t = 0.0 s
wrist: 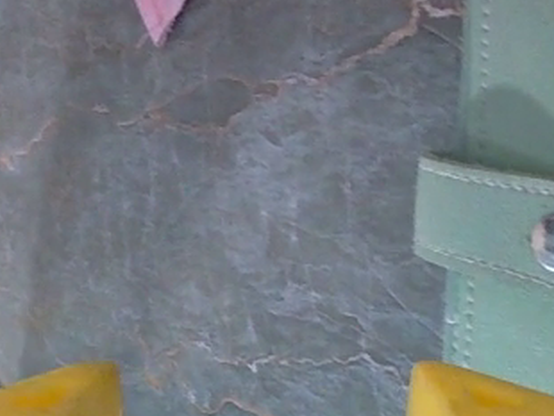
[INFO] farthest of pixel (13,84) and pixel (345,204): pixel (13,84)
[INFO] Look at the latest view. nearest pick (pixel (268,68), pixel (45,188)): pixel (268,68)
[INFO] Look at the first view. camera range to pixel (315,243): 199 mm
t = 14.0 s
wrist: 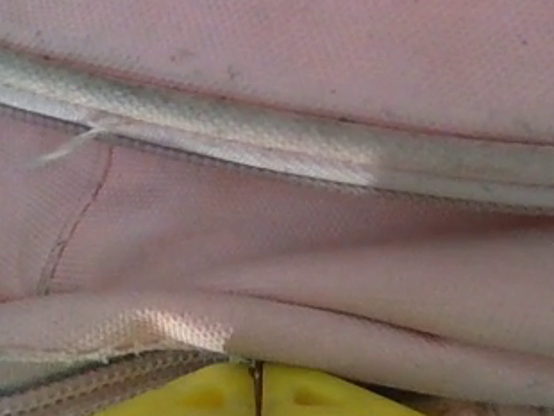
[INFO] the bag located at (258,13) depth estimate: 85 mm
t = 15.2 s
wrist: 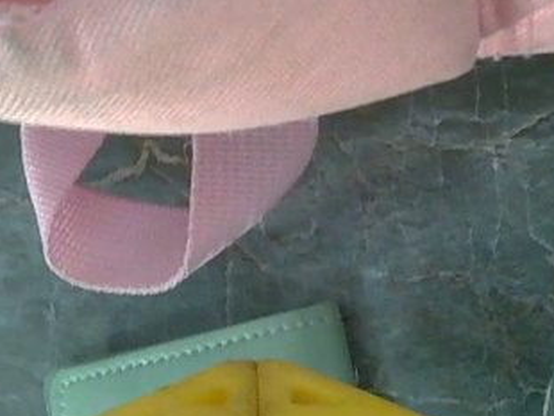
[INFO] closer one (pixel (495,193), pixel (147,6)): pixel (147,6)
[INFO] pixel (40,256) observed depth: 191 mm
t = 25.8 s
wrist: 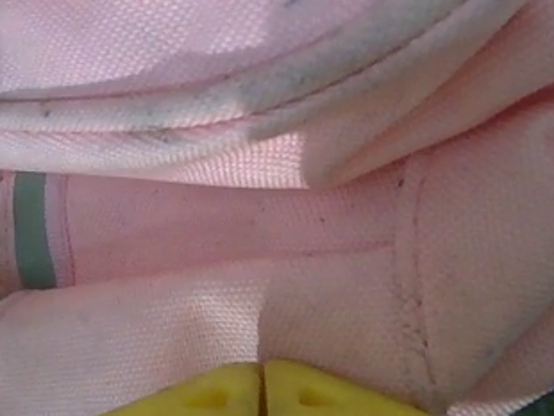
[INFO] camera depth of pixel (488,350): 89 mm
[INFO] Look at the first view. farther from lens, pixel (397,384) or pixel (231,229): pixel (231,229)
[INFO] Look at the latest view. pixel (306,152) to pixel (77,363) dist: 50 mm
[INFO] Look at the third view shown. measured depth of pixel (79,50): 85 mm
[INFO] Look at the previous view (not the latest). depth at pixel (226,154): 132 mm
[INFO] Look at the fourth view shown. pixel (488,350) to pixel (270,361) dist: 27 mm
